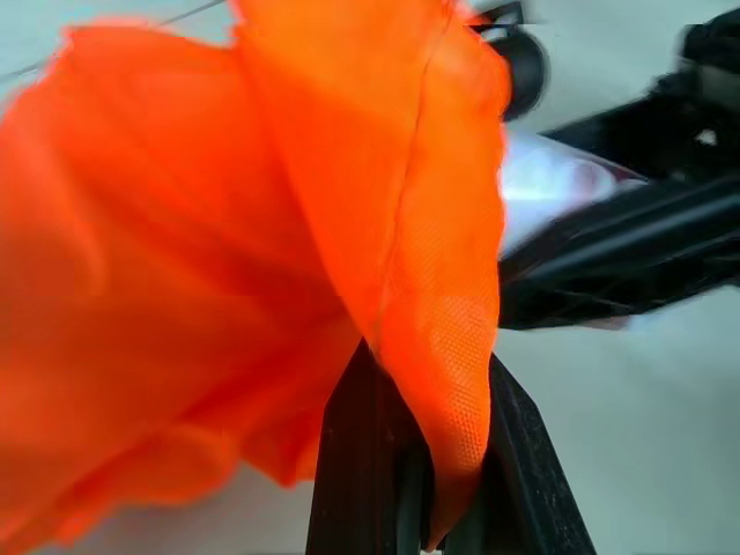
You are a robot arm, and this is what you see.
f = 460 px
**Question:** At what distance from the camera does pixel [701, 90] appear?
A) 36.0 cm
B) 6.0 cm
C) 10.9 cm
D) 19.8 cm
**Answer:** C)

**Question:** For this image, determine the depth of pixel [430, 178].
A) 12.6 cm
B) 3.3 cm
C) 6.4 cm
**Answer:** C)

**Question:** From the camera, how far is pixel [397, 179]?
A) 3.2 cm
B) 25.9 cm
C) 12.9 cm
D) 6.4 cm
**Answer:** D)

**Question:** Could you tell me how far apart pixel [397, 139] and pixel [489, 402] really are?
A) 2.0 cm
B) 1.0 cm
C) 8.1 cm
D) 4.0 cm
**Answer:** D)

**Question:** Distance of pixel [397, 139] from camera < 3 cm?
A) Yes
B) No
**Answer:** B)

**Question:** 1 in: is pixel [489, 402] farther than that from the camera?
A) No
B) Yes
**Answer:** B)

